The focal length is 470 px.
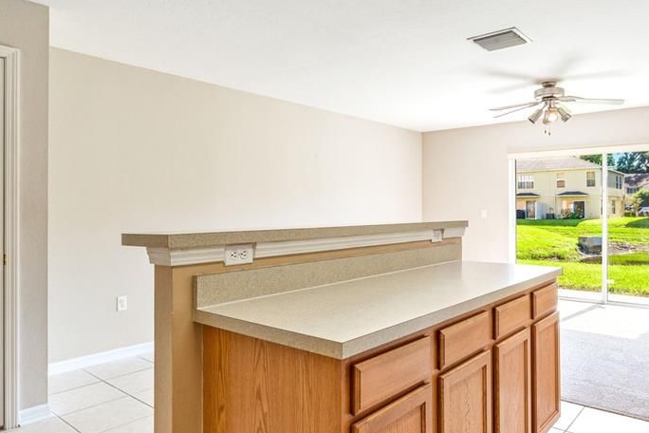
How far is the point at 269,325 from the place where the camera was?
1.33 meters

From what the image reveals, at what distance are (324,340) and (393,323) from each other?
0.24 metres

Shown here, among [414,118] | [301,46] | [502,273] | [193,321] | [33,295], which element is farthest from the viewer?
[414,118]

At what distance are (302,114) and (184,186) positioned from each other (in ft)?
5.62

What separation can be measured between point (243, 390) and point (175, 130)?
3336 millimetres

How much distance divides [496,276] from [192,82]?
3431mm

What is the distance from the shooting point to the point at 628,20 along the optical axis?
271 centimetres

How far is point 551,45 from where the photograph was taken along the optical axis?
10.5 feet

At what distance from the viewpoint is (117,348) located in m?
4.09

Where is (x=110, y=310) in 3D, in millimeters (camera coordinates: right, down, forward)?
(-1676, 750, 4037)

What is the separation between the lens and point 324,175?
19.0 feet

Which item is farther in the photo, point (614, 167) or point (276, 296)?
point (614, 167)

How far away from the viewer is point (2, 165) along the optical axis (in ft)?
9.32

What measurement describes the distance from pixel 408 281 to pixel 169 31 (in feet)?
7.91

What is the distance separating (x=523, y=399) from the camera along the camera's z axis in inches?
78.1

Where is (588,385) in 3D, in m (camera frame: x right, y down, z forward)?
(1.81, 1.15, 3.03)

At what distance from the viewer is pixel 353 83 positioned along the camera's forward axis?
14.6 feet

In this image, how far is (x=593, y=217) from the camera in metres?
5.67

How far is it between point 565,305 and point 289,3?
4854 millimetres

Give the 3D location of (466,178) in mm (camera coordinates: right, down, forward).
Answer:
(2107, -569, 6743)

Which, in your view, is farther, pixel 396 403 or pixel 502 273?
pixel 502 273

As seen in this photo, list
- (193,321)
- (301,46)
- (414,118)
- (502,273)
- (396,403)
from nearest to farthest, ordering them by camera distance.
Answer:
(396,403)
(193,321)
(502,273)
(301,46)
(414,118)

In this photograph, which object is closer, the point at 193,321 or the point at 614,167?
the point at 193,321
